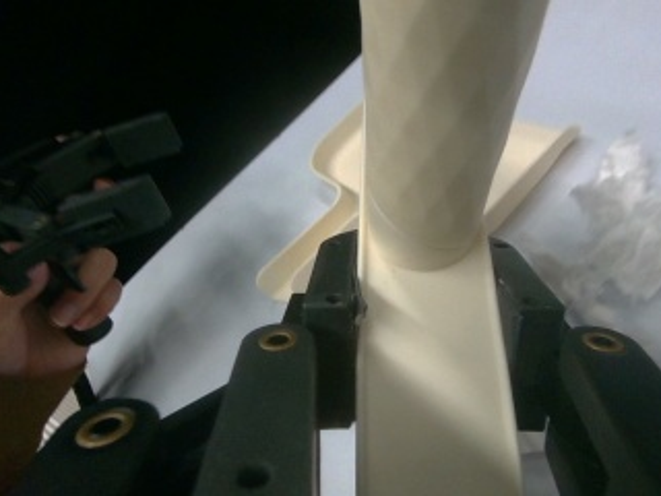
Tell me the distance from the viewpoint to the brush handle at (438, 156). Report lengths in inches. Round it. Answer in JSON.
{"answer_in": 3}
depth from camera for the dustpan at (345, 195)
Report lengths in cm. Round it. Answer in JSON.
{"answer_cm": 31}
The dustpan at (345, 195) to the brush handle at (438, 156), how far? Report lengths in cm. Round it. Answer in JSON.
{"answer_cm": 24}
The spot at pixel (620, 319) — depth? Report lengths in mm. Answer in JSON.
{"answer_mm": 174}
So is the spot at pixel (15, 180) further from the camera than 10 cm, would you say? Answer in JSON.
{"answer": true}
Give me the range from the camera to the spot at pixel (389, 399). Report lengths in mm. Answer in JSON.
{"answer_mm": 75}
